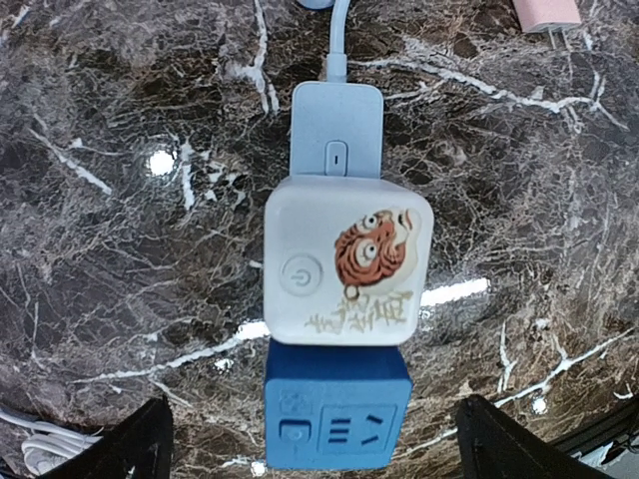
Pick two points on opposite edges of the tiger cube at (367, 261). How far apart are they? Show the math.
Physical span ≈ 5.4 cm
Edge pixels: (265, 259), (426, 263)
Apparent span = √((426 - 265)² + (263 - 259)²) = 161 px
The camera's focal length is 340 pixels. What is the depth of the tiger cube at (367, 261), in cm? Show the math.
Distance = focal length · physical span / apparent span = 340 · 5.4 / 161 = 11.4 cm
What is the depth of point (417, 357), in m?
0.222
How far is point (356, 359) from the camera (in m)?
0.132
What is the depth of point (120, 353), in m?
0.219
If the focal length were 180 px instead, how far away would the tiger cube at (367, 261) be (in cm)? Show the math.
Distance = focal length · physical span / apparent span = 180 · 5.4 / 161 = 6.0 cm
